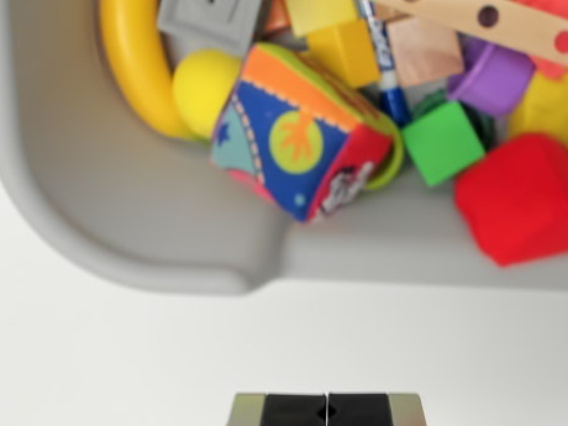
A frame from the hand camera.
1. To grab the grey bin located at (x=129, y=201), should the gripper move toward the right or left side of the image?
left
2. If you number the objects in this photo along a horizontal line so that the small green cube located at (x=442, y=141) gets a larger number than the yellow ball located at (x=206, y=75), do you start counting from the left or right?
left
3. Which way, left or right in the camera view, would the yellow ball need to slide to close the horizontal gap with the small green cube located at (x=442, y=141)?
right
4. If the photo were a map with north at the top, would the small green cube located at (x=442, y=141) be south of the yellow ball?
yes
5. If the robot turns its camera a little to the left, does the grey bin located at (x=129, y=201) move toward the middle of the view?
yes
